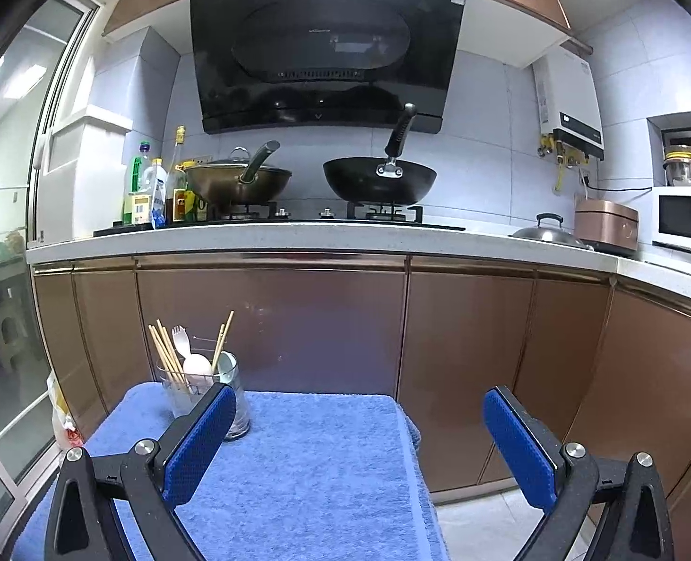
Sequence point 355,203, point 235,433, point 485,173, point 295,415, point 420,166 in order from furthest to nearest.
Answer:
point 485,173 > point 355,203 > point 420,166 > point 295,415 > point 235,433

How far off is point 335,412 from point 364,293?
22.8 centimetres

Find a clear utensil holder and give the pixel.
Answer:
[184,394]

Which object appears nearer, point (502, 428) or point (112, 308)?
point (502, 428)

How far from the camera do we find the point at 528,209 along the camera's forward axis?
1.041 meters

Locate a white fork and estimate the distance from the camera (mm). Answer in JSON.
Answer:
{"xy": [178, 338], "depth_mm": 387}

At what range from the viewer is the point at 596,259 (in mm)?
503

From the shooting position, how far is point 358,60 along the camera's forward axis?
64.3 cm

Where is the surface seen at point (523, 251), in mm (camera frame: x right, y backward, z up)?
(353, -502, 63)

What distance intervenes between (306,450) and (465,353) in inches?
14.46

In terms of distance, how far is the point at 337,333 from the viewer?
0.538 m

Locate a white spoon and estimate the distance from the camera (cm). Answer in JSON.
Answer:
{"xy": [196, 364], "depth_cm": 38.4}

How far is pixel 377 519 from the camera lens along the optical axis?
271 mm

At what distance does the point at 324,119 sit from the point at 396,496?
106.1 centimetres

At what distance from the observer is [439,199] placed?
40.87 inches

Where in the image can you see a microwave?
(682, 219)

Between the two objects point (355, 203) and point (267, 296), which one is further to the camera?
point (355, 203)

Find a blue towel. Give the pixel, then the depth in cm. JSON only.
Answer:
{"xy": [315, 465], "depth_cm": 37.0}

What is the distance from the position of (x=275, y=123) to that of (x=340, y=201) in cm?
38.4

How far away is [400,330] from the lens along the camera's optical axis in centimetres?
54.1

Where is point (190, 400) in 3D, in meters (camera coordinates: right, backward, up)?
(-0.247, -0.385, -0.183)

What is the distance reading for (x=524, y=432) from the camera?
7.1 cm
